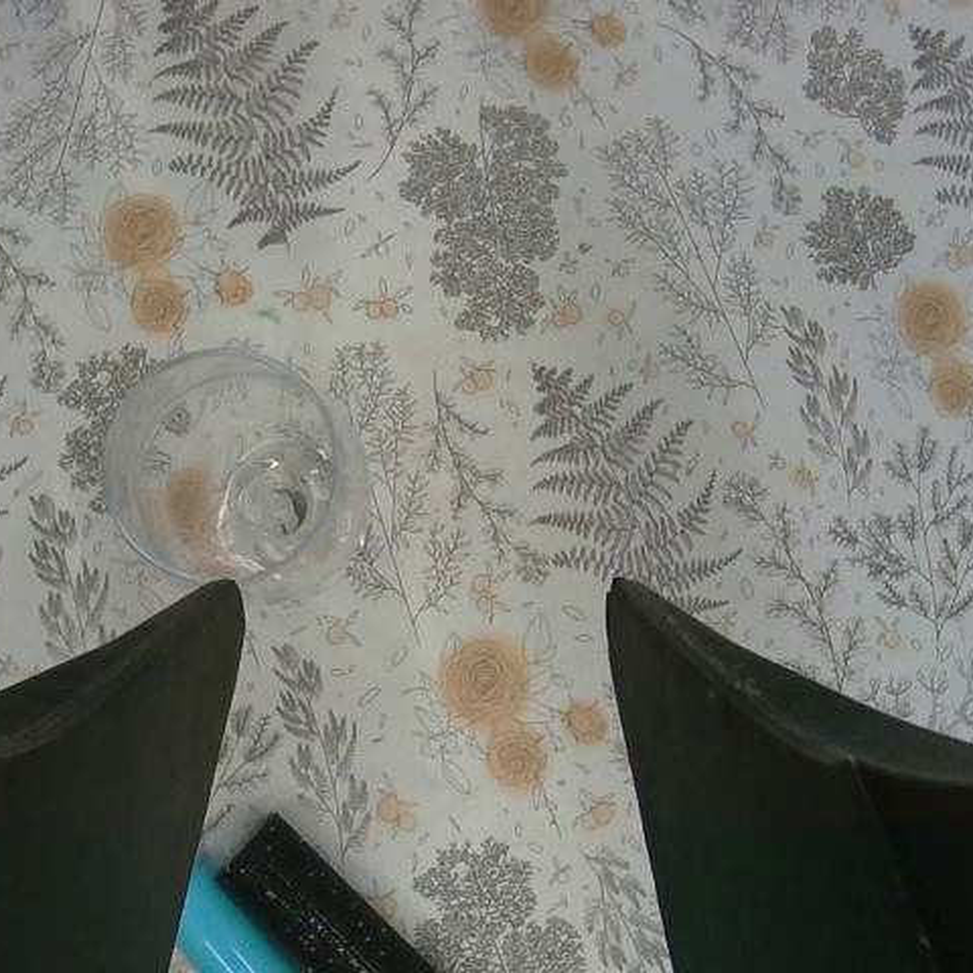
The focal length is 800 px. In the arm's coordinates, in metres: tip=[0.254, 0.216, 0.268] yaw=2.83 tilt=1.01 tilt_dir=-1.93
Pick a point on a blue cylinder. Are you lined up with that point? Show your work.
Blue cylinder: at (219, 941)
Spot straight below the gripper: (391, 601)
Offset right in the image ≈ -0.076 m
Offset up in the image ≈ -0.150 m
Image right, in the arm's axes = (cos(yaw), sin(yaw)) = (cos(2.83), sin(2.83)) = (-0.952, 0.307)
Image up, in the arm's axes = (-sin(yaw), cos(yaw)) = (-0.307, -0.952)
Move = offset right × image right + offset up × image up = -0.076 × (-0.952, 0.307) + (-0.150) × (-0.307, -0.952) = (0.118, 0.119) m
Target = tip + move = (0.254, 0.216) + (0.118, 0.119) = (0.372, 0.335) m
Distance to move = √(0.118² + 0.119²) = 0.168 m
Lined up (within 0.02 m)? 0.168 ≥ 0.02, so no
